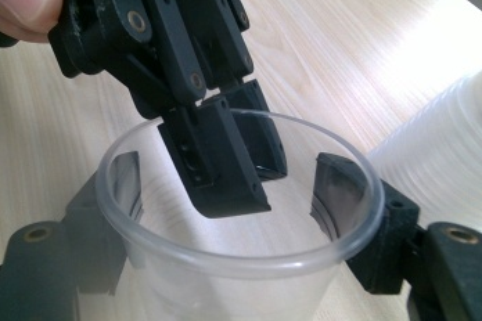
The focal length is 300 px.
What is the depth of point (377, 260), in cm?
7.2
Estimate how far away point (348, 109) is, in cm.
25.4
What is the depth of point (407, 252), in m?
0.069
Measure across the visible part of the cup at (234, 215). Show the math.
Physical size ≈ 6.4 cm
Edge pixels: (104, 215), (381, 215)
Apparent size = 381 - 104 = 277 px
